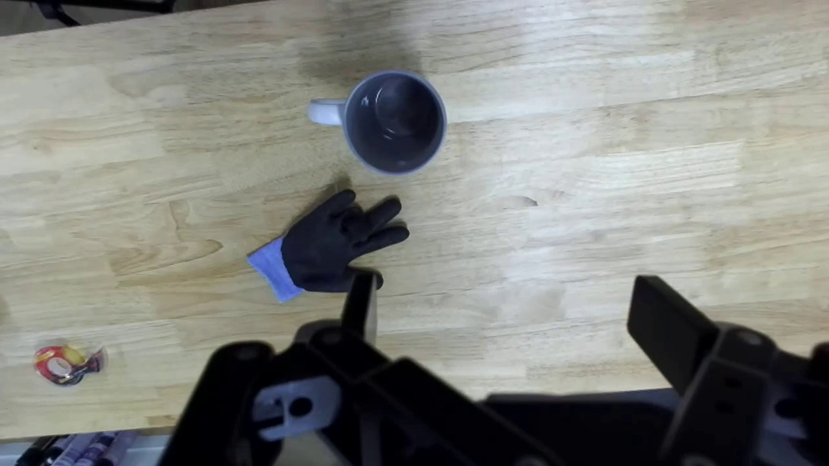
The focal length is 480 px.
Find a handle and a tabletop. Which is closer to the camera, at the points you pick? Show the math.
Handle: pixel (325, 112), depth ≈ 40.2 cm
Tabletop: pixel (647, 227), depth ≈ 54.5 cm
Depths: 40.2 < 54.5
Answer: handle
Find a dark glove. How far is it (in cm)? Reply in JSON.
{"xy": [320, 255], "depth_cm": 54.8}
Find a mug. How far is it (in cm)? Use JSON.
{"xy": [394, 123], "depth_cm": 49.8}
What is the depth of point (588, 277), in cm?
57.1
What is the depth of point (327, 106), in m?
0.401
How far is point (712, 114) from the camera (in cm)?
49.5
